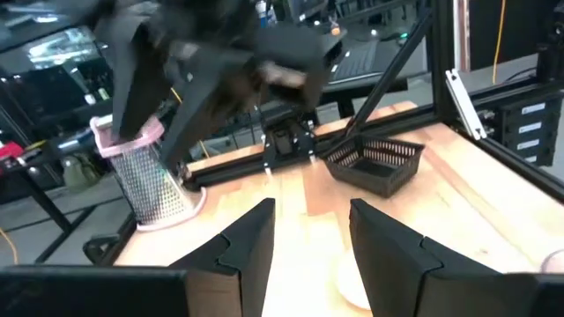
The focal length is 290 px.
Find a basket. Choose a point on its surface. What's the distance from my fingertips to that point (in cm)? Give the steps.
Where the fingertips would meet: at (311, 211), depth ≈ 11.0 cm
Basket: at (371, 162), depth ≈ 57.5 cm
Forward = object depth - fingertip depth = 57.5 - 11.0 = 46.5 cm
Right of the fingertips ≈ 16.5 cm
Down from the fingertips ≈ -1.7 cm
Total distance = √(forward² + right² + down²) = √(46.5² + 16.5² + (-1.7)²) = 49.4 cm
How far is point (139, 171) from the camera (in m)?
0.563
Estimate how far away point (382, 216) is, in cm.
8.8
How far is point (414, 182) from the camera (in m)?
0.490
